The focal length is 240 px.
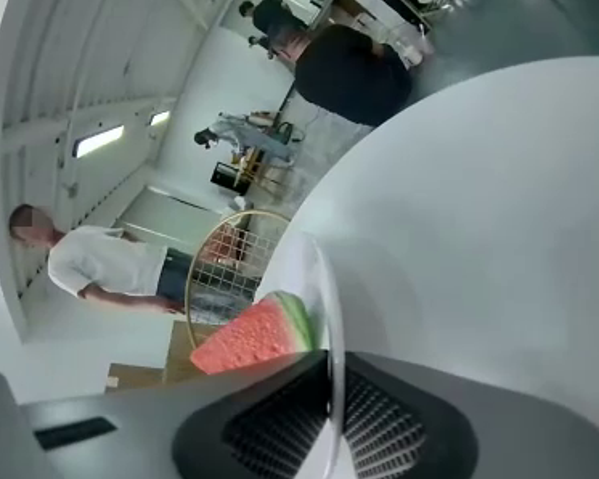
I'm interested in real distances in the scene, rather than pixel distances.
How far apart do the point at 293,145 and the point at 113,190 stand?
368.8cm

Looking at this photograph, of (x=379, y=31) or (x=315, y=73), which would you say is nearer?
(x=315, y=73)

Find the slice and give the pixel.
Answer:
(256, 333)

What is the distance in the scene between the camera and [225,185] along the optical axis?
6148 mm

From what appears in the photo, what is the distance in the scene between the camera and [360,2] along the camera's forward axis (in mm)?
2514

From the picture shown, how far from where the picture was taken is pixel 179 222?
16.713ft

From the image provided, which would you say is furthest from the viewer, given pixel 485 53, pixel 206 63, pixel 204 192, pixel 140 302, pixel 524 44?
pixel 204 192

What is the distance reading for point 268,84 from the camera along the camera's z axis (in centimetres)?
527.4

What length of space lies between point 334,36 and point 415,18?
1.337 m

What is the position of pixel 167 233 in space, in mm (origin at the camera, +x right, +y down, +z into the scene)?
(-2684, -97, 4765)

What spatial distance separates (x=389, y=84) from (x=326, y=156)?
1626 mm

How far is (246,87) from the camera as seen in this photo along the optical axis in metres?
5.235

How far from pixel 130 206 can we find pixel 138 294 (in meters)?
4.583

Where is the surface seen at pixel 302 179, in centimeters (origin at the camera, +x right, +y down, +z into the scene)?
(3.2, -76.5, 304.4)

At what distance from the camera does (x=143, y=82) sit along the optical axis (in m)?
3.375

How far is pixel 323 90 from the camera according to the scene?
1046 millimetres

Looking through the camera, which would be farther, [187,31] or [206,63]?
[206,63]

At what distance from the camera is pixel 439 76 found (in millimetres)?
941
